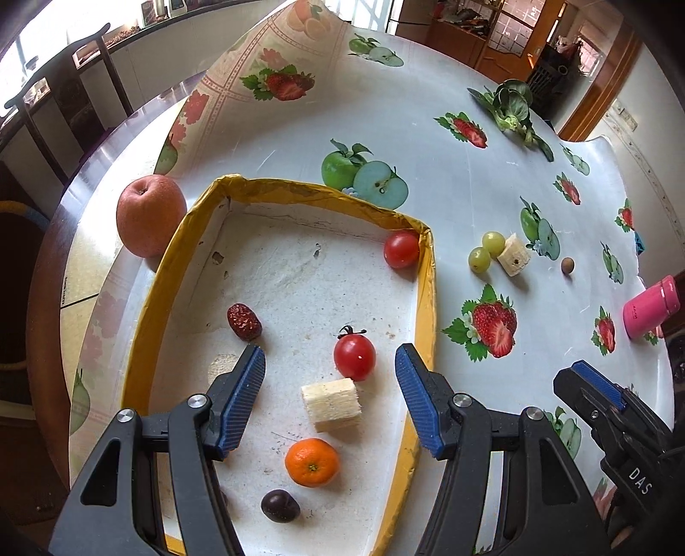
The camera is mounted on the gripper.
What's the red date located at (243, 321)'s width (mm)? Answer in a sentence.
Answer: A grasp on the red date located at (243, 321) requires a jaw opening of about 20 millimeters.
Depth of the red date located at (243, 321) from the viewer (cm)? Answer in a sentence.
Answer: The camera is separated from the red date located at (243, 321) by 17.8 centimeters.
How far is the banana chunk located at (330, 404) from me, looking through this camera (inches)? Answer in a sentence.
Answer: The banana chunk located at (330, 404) sits 5.9 inches from the camera.
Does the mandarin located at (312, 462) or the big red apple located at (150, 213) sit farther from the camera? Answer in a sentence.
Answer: Given the mandarin located at (312, 462) and the big red apple located at (150, 213), the farther one from the lens is the big red apple.
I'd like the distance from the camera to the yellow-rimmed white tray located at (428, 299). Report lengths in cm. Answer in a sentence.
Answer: The distance from the camera to the yellow-rimmed white tray located at (428, 299) is 18.4 centimeters.
